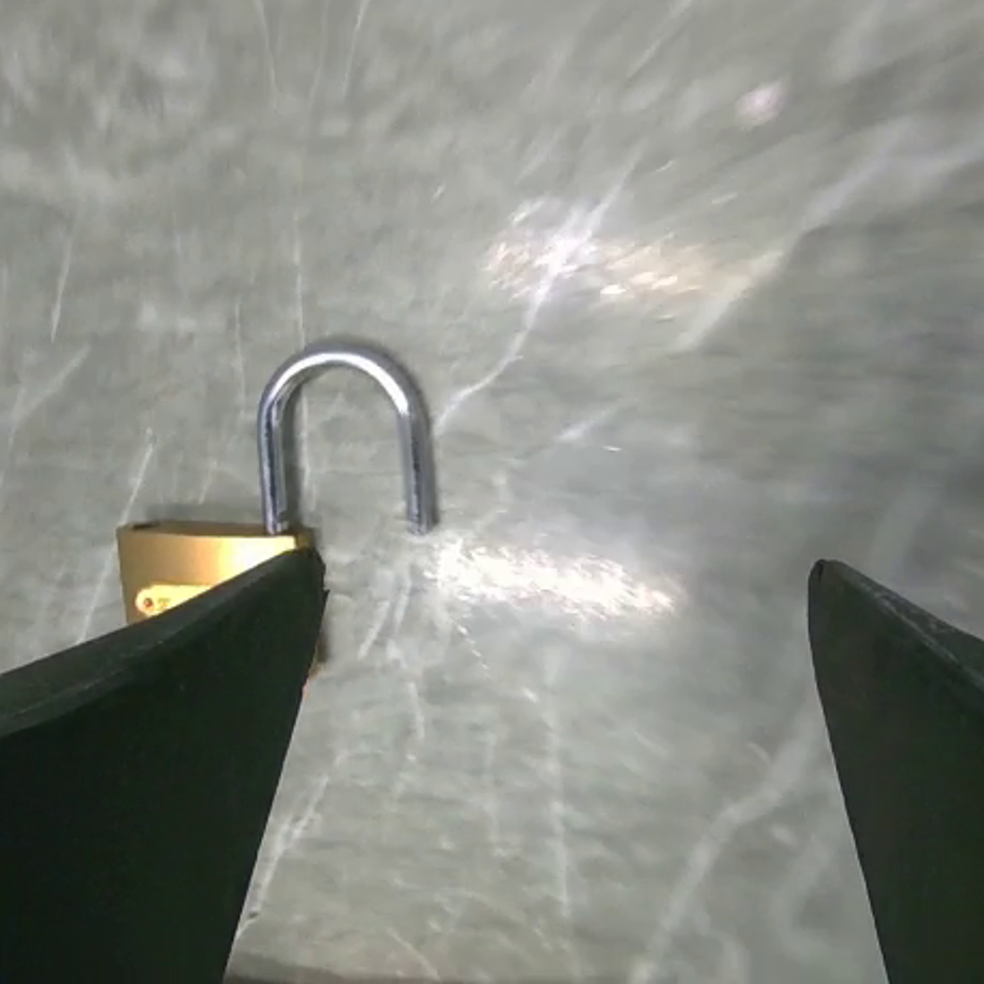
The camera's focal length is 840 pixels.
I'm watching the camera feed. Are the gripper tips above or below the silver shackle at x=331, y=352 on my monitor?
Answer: The gripper tips appear below the silver shackle at x=331, y=352 in the frame.
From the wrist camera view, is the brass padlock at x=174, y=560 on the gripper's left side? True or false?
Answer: True
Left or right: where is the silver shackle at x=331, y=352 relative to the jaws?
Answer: From what I can see, left.
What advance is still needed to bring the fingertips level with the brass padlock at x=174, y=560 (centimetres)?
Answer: Approximately 7.3 centimetres.
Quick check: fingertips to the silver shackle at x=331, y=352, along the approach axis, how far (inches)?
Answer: 4.5 inches ahead.
